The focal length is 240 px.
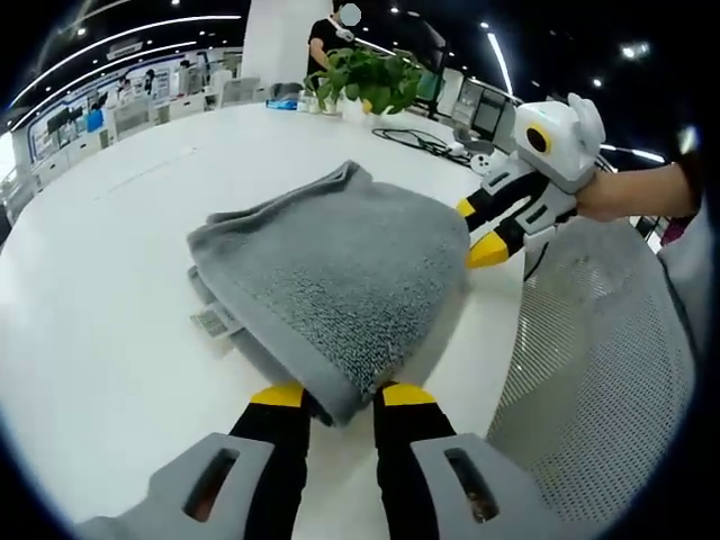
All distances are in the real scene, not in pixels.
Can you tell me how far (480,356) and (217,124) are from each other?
808mm

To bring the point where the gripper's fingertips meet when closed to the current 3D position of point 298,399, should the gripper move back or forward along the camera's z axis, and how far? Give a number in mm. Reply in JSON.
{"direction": "back", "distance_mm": 40}

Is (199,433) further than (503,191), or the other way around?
(503,191)

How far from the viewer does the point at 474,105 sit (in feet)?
14.808

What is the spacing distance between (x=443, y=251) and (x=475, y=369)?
0.093 metres

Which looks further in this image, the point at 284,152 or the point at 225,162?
the point at 284,152

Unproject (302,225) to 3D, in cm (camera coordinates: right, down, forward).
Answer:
(-3.7, -3.6, 17.3)

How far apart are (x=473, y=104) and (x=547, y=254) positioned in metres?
6.810

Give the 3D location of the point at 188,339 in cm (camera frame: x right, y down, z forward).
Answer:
(-11.0, 4.4, 12.9)

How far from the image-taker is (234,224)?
0.524 ft

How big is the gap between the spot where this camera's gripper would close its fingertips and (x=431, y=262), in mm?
83

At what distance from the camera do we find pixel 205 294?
0.156 m

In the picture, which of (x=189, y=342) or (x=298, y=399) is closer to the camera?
(x=298, y=399)

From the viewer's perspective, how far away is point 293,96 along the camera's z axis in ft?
2.287

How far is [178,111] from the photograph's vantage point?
1501mm

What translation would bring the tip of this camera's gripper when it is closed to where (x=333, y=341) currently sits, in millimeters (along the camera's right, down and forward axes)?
(-6, -20, -21)

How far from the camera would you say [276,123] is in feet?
1.808

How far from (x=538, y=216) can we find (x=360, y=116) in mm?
691

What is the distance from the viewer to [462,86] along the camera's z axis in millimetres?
4188

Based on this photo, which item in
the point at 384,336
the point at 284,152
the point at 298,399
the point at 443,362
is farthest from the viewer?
the point at 284,152

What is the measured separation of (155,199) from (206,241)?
7.72 inches

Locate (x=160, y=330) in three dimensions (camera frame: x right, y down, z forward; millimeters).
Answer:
(-136, 40, 126)

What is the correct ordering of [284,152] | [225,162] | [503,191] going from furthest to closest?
[284,152], [225,162], [503,191]

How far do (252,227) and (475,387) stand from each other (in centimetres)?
20.3

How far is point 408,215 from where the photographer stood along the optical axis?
180mm

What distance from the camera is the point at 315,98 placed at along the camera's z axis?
0.643 metres

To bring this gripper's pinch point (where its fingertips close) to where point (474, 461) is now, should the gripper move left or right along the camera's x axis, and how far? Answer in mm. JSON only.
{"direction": "right", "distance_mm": 36}
